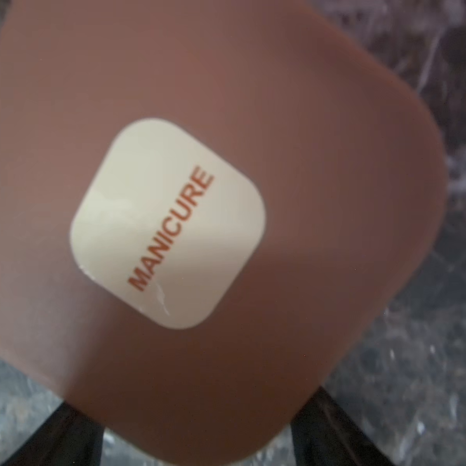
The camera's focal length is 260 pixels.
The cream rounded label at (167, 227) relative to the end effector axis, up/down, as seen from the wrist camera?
up: 6.2 cm

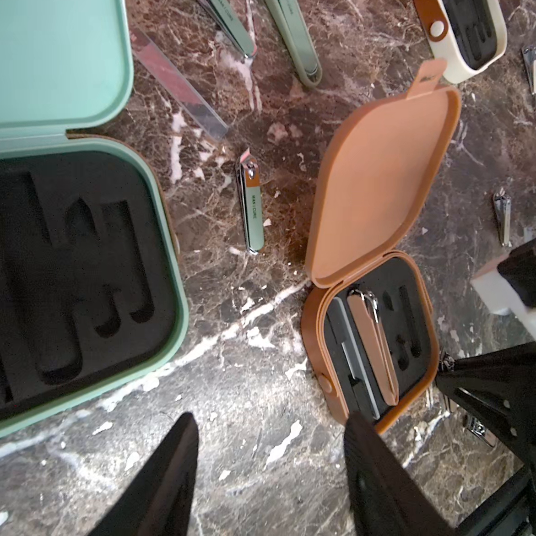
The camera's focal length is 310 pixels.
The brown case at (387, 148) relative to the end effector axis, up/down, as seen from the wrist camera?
up: 6.1 cm

